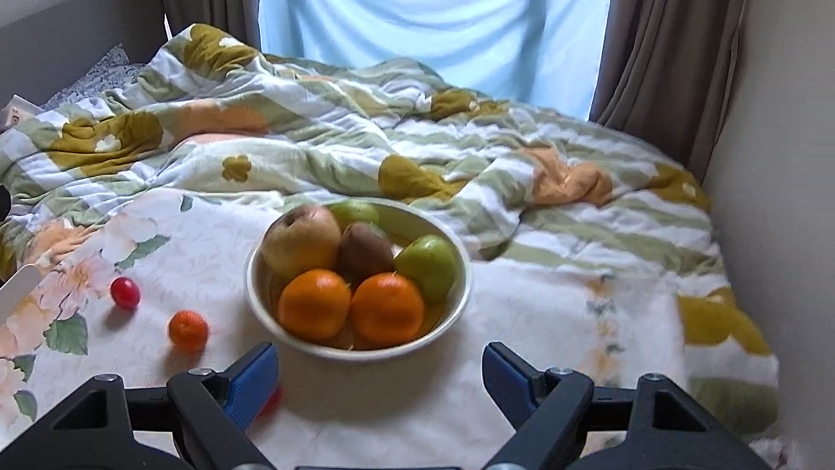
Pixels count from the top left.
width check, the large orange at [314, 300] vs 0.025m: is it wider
Yes.
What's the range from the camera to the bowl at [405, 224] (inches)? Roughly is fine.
17
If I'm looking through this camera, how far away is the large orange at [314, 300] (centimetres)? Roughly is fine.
31
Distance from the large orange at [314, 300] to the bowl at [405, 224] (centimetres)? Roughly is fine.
15
